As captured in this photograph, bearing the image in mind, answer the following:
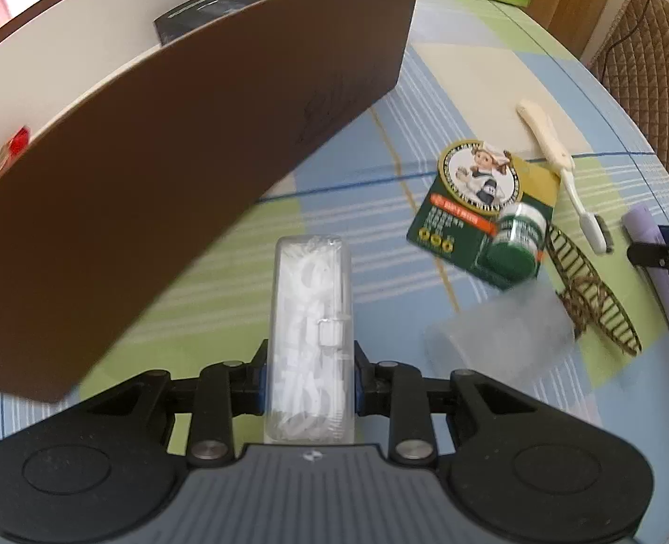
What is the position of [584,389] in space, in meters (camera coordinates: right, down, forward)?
(0.154, 0.072, 0.165)

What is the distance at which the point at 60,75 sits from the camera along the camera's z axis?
0.206 m

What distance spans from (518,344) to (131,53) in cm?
40.1

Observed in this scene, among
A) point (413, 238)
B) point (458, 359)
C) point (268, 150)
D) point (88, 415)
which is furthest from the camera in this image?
point (413, 238)

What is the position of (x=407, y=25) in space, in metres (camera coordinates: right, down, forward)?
(0.056, -0.177, 0.204)

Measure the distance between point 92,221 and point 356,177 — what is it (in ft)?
0.518

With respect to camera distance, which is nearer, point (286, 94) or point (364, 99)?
point (286, 94)

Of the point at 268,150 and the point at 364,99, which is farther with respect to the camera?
the point at 364,99

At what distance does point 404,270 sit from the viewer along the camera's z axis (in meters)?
0.192

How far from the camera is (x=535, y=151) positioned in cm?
24.6

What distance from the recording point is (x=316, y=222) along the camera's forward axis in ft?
0.661

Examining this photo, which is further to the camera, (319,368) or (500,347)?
(500,347)

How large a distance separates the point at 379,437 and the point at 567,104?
1.229ft

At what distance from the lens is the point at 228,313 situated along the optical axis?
0.174 metres

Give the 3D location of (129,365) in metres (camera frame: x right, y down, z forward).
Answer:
(-0.106, 0.050, 0.156)

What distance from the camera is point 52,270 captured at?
97 mm

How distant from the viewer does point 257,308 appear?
17.7 centimetres

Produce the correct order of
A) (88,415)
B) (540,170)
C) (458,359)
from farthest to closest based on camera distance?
(540,170), (458,359), (88,415)

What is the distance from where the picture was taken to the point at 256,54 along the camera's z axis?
0.394 feet

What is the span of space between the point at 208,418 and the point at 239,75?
4.86 inches

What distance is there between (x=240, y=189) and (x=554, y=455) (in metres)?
0.177

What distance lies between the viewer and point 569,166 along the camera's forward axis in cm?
20.3

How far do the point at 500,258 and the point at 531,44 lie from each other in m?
0.380
